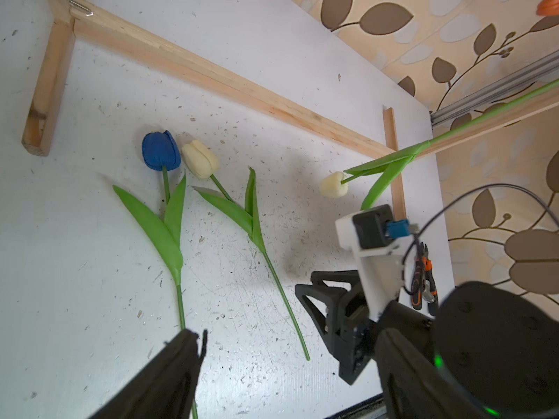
cream tulip visible: Yes.
blue tulip pixel: (160, 150)
the surface at (260, 165) range from camera (centimetres): 36
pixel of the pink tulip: Not in this picture.
